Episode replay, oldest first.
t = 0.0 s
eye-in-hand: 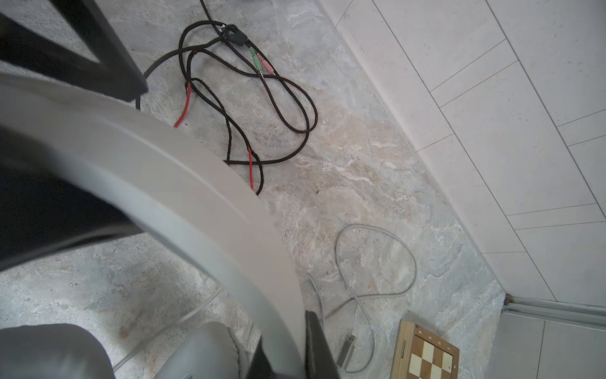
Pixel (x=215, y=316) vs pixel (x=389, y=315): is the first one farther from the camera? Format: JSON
{"answer": false}
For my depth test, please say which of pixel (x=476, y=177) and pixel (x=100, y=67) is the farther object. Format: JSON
{"answer": "pixel (x=476, y=177)"}
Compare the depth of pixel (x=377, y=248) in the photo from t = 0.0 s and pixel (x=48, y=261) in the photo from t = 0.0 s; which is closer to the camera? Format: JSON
{"answer": "pixel (x=48, y=261) in the photo from t = 0.0 s"}
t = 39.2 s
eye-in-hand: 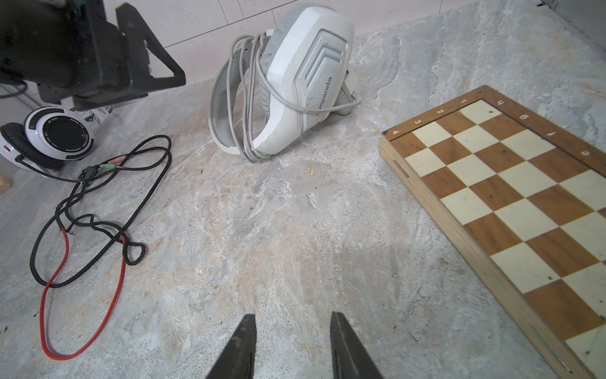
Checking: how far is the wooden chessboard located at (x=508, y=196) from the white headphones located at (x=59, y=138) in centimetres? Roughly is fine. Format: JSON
{"answer_cm": 70}
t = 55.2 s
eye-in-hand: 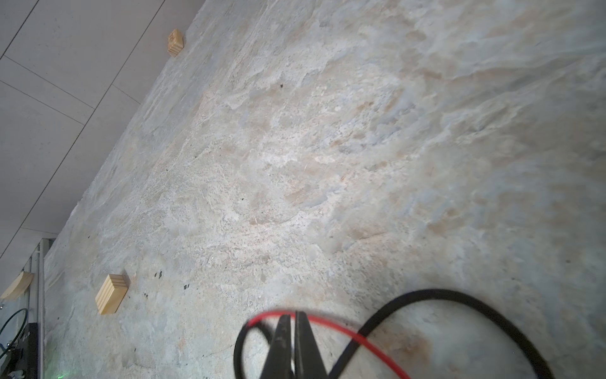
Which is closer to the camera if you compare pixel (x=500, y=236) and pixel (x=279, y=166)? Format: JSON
{"answer": "pixel (x=500, y=236)"}
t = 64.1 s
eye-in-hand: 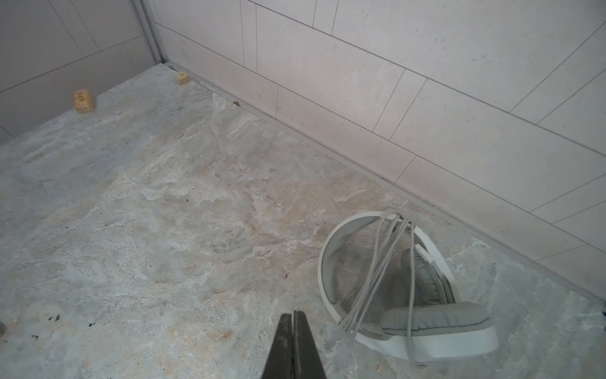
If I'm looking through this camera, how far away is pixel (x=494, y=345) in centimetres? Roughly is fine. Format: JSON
{"answer_cm": 22}
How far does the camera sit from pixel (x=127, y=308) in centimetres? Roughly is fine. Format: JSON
{"answer_cm": 31}
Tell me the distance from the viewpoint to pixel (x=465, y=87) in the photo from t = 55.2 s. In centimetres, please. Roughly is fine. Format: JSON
{"answer_cm": 13}
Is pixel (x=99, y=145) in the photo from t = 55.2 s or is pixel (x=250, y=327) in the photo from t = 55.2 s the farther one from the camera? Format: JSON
{"answer": "pixel (x=99, y=145) in the photo from t = 55.2 s"}
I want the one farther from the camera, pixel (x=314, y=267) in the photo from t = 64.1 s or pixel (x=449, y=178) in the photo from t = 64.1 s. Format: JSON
{"answer": "pixel (x=449, y=178) in the photo from t = 64.1 s"}
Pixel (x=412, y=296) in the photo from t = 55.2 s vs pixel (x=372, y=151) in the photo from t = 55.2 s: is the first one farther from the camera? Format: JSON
{"answer": false}
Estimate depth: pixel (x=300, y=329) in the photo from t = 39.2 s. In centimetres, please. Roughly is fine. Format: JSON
{"answer_cm": 19}
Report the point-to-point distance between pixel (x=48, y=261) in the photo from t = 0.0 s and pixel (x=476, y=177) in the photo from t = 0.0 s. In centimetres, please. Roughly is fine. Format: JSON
{"answer_cm": 71}
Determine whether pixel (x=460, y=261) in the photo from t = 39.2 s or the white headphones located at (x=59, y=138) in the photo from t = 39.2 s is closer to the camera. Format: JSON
{"answer": "pixel (x=460, y=261) in the photo from t = 39.2 s"}
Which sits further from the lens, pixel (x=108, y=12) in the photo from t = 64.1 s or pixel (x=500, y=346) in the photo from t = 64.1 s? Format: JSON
{"answer": "pixel (x=108, y=12) in the photo from t = 64.1 s"}
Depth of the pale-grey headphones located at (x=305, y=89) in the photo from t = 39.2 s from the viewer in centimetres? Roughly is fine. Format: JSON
{"answer_cm": 21}
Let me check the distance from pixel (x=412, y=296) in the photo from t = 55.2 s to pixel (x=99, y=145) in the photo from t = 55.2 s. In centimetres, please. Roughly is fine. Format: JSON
{"answer_cm": 63}
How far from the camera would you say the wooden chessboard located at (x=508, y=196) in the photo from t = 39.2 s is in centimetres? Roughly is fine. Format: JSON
{"answer_cm": 17}
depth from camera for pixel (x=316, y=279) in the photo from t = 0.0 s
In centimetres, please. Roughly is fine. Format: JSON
{"answer_cm": 33}
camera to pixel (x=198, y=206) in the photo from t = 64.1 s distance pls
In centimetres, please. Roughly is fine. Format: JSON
{"answer_cm": 40}
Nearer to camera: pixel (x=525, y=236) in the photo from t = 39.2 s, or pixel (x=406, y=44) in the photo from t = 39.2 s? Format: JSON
{"answer": "pixel (x=525, y=236) in the photo from t = 39.2 s"}
